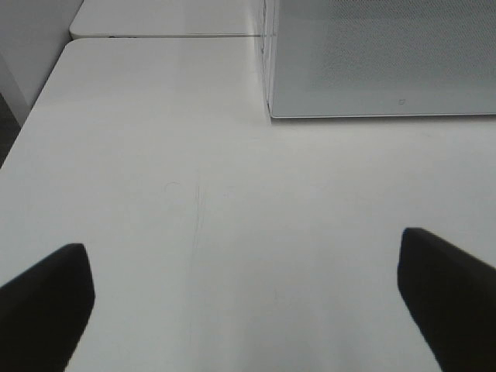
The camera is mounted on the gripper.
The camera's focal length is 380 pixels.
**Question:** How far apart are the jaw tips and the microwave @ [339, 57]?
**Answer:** 15.6 inches

